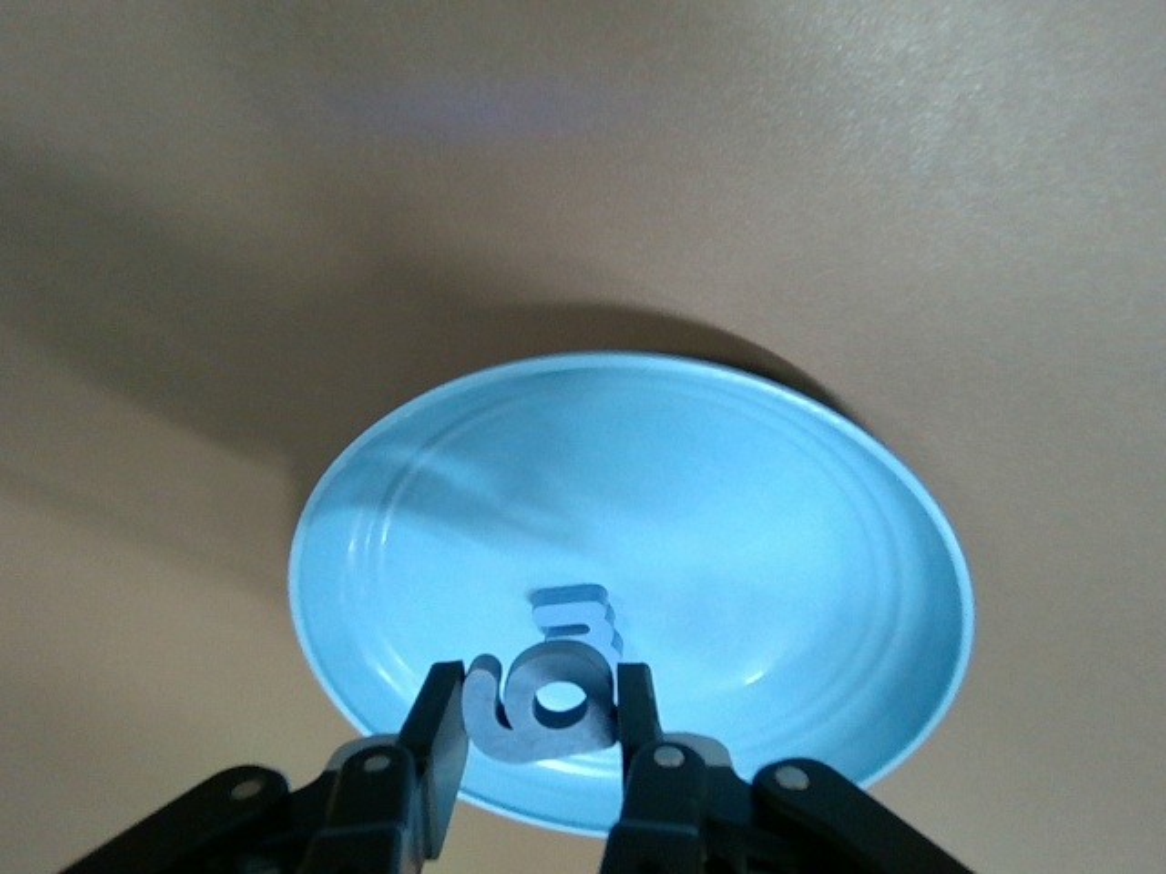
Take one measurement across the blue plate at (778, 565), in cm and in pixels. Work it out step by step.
Actual span ≈ 17.8 cm
Edges: (301, 518), (972, 599)
Span in pixels = √((972 − 301)² + (599 − 518)²) = 676 px
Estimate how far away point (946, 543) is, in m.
0.175
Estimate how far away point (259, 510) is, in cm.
22.4
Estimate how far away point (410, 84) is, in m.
0.154
